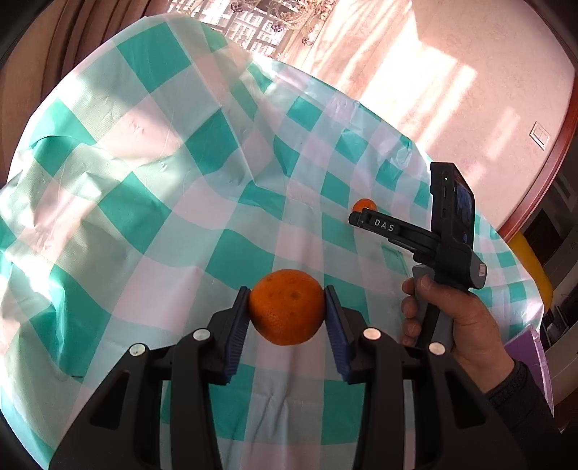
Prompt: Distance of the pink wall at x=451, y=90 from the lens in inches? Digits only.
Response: 23.2

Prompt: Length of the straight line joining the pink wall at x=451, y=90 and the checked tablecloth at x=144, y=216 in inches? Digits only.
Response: 43.2

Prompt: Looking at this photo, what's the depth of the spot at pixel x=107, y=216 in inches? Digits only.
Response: 4.9

